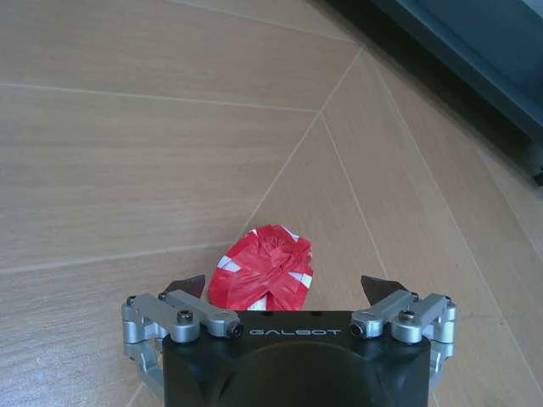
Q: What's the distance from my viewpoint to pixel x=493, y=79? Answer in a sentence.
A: I'd say 43.7 cm.
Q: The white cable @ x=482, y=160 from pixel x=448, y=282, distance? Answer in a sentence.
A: This photo doesn't show any white cable.
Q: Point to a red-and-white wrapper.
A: x=264, y=270
